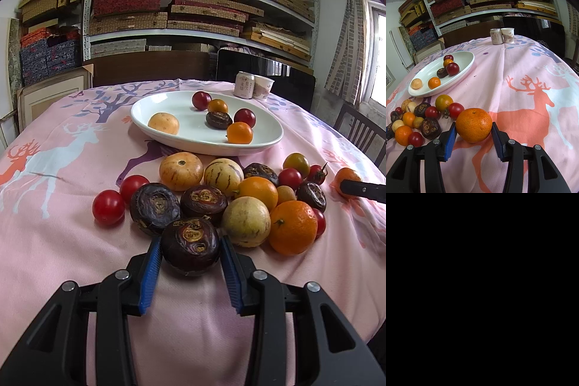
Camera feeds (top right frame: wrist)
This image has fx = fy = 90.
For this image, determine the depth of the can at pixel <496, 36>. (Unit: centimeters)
39.9 centimeters.
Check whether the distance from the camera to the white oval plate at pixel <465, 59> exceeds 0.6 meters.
No.
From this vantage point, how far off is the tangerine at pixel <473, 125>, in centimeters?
9.6 centimeters.
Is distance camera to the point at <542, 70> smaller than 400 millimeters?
Yes.
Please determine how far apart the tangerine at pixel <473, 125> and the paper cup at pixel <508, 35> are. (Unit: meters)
0.470 meters.
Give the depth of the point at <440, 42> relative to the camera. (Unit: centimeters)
105.7 centimeters.
